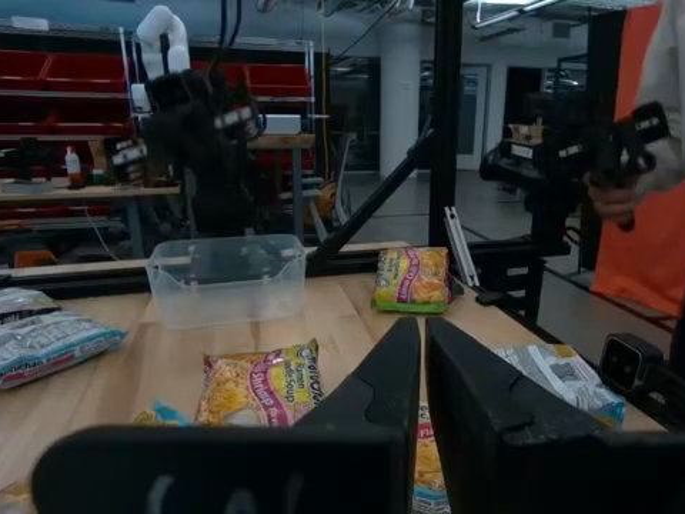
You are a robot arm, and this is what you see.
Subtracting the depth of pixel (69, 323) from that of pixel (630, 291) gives 2.13 metres.
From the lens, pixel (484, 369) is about 0.07 metres away.
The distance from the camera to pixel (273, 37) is 3.98 metres.
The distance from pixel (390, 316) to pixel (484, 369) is 0.56 metres.
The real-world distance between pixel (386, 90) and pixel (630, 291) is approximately 2.74 metres.
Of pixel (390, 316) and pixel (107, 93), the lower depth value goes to pixel (390, 316).
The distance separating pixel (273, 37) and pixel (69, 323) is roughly 3.94 metres.
